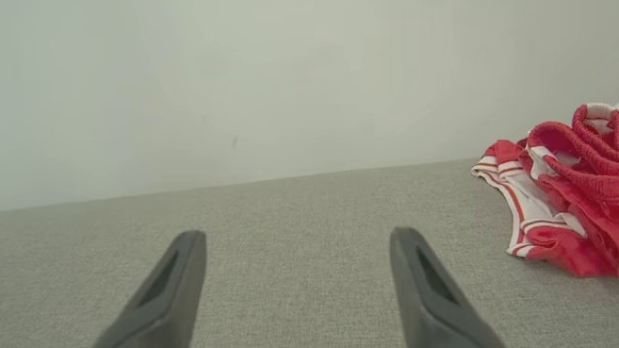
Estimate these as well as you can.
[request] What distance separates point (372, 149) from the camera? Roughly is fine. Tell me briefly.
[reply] Estimated at 64 cm.
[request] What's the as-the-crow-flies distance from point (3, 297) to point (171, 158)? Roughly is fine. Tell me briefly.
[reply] I get 34 cm.
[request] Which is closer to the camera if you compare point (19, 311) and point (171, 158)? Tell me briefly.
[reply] Going with point (19, 311).
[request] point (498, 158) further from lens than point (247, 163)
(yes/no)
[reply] No
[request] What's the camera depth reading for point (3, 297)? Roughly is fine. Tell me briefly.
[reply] Somewhere near 34 cm.
